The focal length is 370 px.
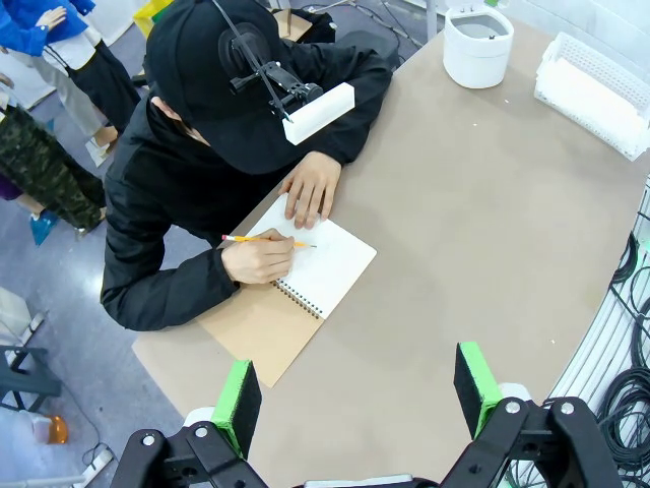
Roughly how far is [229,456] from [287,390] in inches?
19.22

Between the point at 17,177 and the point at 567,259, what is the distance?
80.32 inches

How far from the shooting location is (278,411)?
53.0cm

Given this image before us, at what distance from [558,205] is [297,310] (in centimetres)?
49.7

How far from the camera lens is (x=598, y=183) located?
0.56 metres

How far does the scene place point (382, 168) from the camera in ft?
2.14

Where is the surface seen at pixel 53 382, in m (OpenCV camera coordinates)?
(-1.446, 0.712, 1.488)

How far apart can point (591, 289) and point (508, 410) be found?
0.58m

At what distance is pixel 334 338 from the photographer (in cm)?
55.8

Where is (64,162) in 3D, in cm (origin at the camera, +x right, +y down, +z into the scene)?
(-131.3, -44.0, 149.6)

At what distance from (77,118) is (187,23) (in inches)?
78.06

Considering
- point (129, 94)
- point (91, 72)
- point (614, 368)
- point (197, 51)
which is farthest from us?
point (129, 94)

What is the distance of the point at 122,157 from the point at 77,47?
1.22 m

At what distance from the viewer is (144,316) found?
0.58 metres

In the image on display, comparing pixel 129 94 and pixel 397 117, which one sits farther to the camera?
pixel 129 94

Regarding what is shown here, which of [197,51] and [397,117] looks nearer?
[197,51]

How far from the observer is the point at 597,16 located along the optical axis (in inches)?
44.20

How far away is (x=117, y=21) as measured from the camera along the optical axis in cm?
259.2

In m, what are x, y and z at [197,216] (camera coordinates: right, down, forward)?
(-0.243, -0.064, 0.675)

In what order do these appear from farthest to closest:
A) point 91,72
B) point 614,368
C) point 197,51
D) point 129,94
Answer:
point 129,94
point 91,72
point 614,368
point 197,51

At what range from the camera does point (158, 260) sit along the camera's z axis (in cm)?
65.2

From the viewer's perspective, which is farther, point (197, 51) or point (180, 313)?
point (180, 313)

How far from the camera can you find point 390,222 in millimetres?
611
